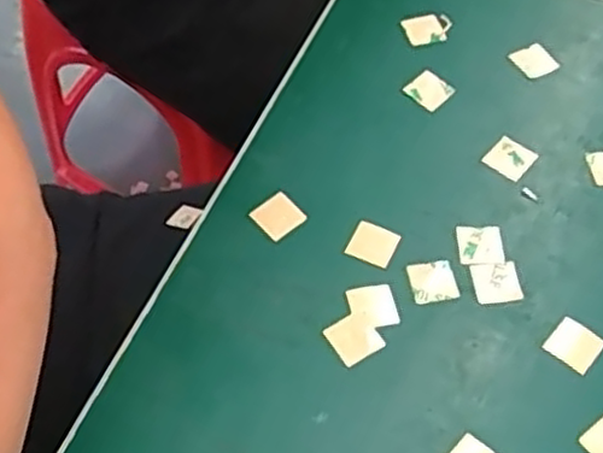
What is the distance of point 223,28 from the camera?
65.6 centimetres

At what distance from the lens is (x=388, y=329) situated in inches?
10.40

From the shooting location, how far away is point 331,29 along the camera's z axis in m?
0.341

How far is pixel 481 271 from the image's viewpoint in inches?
10.94

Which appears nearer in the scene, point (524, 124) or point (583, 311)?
point (583, 311)

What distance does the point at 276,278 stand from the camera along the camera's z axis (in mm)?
275

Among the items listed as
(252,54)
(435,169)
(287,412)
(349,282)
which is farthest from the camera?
(252,54)

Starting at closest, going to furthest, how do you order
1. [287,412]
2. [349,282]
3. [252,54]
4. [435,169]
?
[287,412]
[349,282]
[435,169]
[252,54]

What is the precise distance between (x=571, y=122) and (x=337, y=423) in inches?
6.17

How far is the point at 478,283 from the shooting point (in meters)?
0.275

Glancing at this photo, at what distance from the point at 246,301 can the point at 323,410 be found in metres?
0.047

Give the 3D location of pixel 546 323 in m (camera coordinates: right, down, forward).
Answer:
(0.082, 0.033, 0.267)

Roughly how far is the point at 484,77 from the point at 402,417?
0.152m

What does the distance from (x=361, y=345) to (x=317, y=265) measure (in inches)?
1.33

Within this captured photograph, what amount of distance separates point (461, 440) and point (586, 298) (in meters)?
0.070

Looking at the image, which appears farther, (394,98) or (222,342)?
(394,98)

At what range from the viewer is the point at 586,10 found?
1.154ft

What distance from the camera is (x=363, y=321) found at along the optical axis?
26.5 cm

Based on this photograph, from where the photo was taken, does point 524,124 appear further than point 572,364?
Yes

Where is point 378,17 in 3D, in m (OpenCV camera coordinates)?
(0.032, -0.088, 0.346)

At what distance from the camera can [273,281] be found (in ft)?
0.901

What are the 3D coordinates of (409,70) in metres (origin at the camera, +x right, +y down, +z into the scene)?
(0.044, -0.063, 0.331)

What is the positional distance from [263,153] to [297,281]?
0.185 ft
